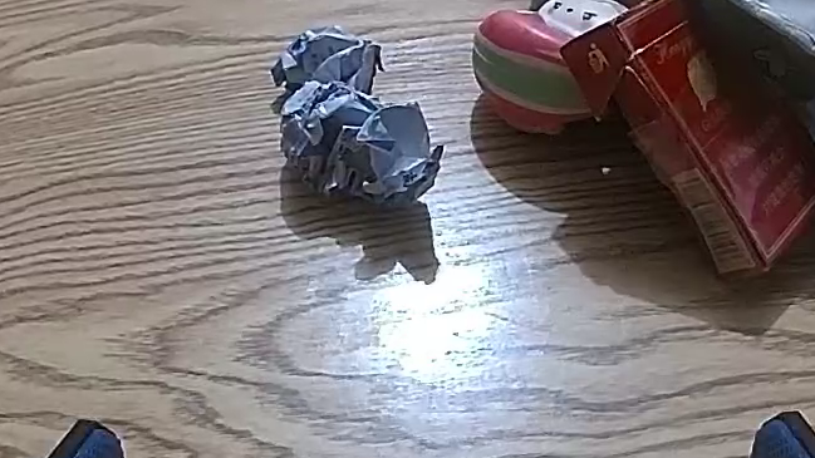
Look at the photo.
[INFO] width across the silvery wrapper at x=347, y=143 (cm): 3
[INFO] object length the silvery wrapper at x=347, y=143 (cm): 5
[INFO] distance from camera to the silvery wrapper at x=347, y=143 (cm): 23
